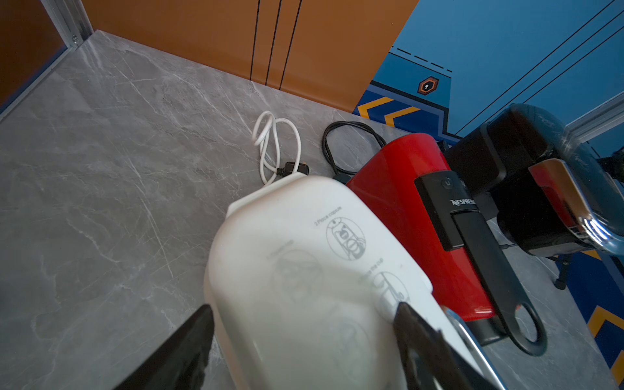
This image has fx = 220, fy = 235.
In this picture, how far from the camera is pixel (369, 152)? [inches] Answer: Roughly 20.0 in.
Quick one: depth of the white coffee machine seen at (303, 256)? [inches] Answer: Roughly 4.1 in.
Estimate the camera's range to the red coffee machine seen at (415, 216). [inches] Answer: Roughly 8.9 in.
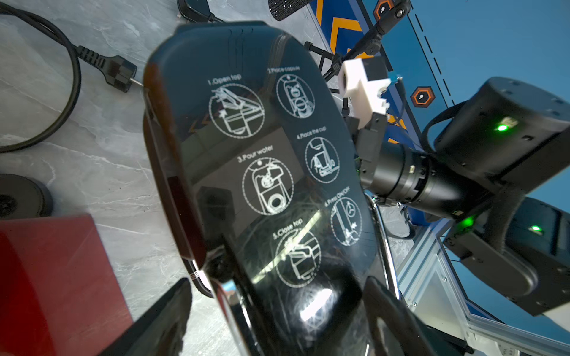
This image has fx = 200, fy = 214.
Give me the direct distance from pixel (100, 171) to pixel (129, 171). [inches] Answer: Roughly 1.2 in.
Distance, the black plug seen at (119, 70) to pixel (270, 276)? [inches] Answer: Roughly 12.0 in.
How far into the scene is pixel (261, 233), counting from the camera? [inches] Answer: Roughly 3.2 in.
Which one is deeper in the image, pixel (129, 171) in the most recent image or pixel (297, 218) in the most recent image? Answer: Pixel (129, 171) in the most recent image.
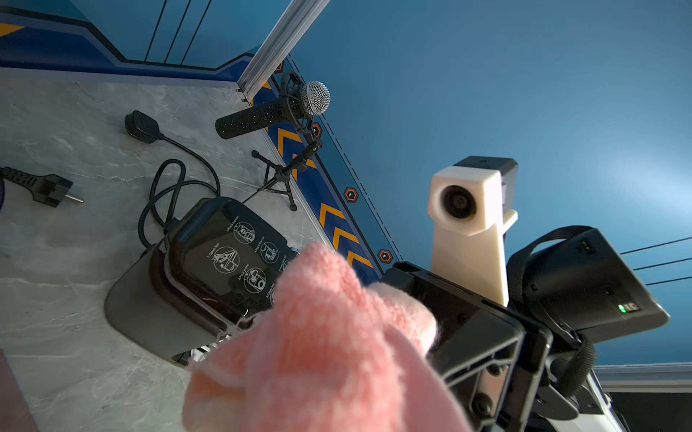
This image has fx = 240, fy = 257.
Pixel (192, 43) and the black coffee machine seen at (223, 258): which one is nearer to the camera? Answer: The black coffee machine seen at (223, 258).
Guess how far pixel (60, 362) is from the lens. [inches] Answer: Roughly 11.0 in.
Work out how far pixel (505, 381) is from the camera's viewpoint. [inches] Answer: Roughly 4.8 in.
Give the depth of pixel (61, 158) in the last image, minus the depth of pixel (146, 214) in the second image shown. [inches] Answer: 3.3 in.
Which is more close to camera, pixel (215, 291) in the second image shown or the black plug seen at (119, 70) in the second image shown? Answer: Pixel (215, 291) in the second image shown.
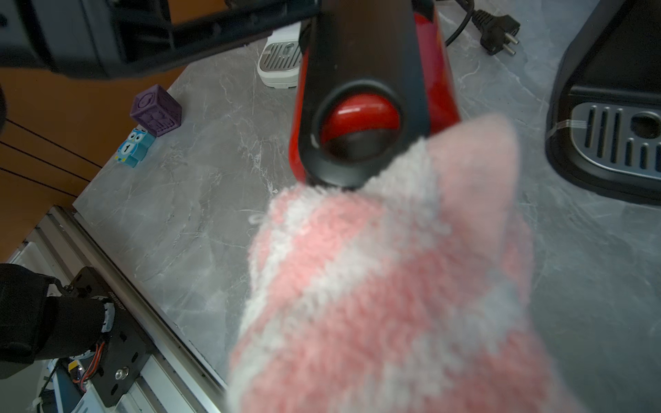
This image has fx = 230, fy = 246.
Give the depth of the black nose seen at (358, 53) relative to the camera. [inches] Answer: Roughly 3.1 in.
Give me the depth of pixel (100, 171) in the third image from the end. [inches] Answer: Roughly 9.8 in.
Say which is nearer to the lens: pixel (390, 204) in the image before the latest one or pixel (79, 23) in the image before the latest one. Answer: Pixel (79, 23) in the image before the latest one.
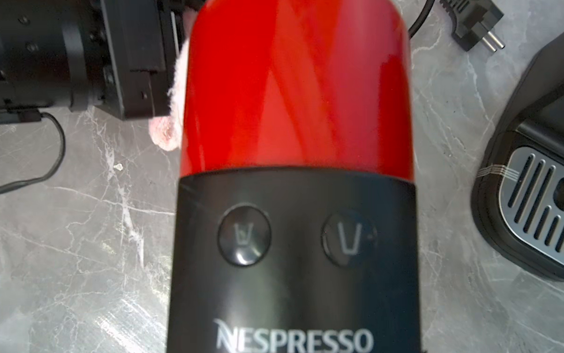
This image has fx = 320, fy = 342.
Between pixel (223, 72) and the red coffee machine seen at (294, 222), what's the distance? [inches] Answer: Roughly 1.8 in.
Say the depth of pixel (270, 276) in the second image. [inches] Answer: Roughly 3.1 in.
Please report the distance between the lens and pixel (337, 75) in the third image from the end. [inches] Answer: Roughly 23.8 in.
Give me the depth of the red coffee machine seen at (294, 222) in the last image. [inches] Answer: Roughly 3.0 in.
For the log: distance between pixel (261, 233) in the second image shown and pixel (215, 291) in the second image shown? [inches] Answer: Roughly 1.0 in.
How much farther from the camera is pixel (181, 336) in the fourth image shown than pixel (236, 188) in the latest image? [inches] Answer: 7.9 in.
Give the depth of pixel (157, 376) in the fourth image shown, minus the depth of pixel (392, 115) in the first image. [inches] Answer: -13.1 in.
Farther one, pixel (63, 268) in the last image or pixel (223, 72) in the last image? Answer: Pixel (63, 268) in the last image.
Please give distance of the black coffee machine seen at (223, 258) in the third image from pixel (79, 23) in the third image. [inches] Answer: Roughly 17.1 in.
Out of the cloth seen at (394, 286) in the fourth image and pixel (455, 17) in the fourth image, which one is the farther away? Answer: Pixel (455, 17) in the fourth image.
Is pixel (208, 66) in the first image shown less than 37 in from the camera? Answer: Yes.
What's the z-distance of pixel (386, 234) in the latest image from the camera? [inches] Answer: Roughly 3.1 in.
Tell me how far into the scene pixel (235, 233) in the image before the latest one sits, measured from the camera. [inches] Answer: Roughly 12.4 in.
